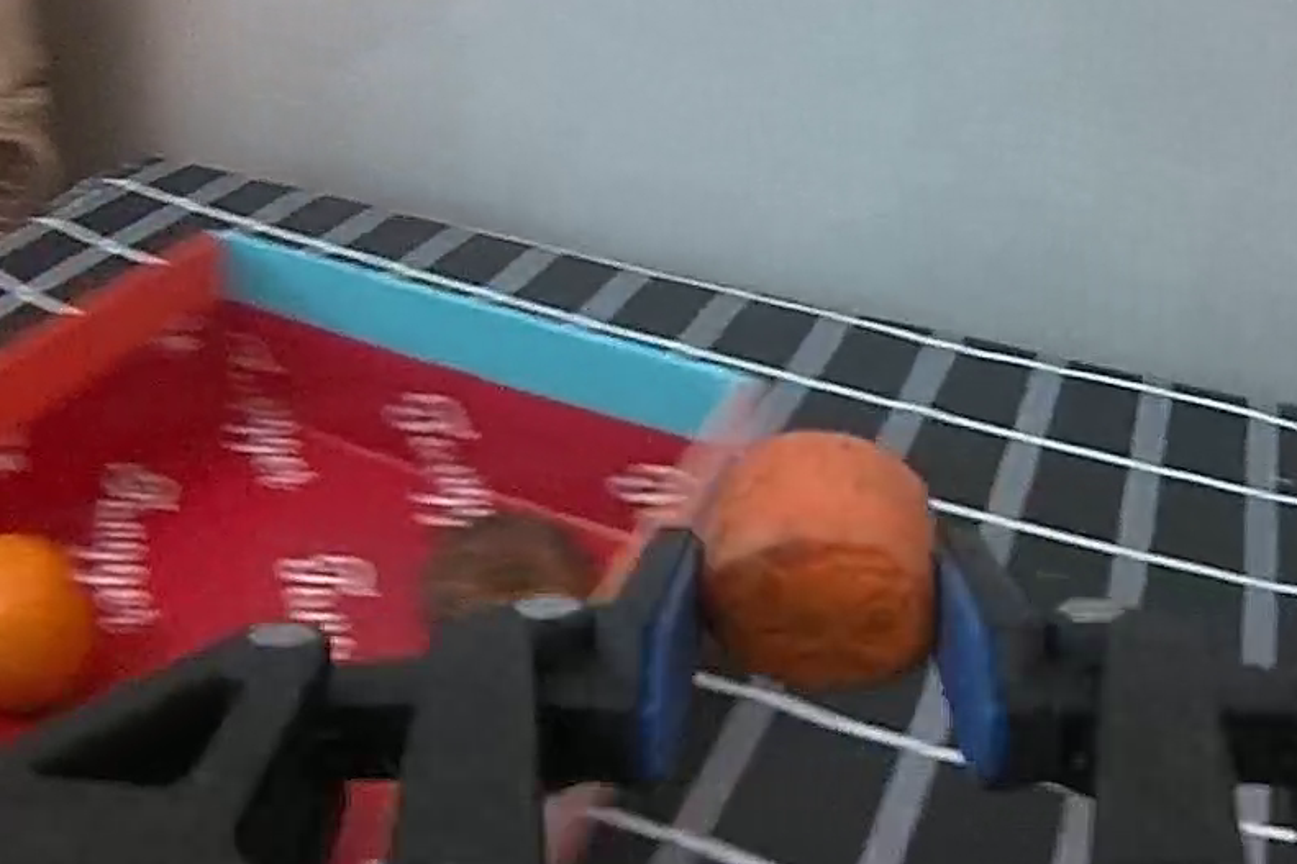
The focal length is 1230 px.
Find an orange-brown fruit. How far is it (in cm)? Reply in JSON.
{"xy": [817, 533], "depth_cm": 12.6}
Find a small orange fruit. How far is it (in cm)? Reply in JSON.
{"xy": [7, 615], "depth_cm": 21.2}
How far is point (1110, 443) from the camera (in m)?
0.391
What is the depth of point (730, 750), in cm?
25.7
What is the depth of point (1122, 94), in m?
0.432
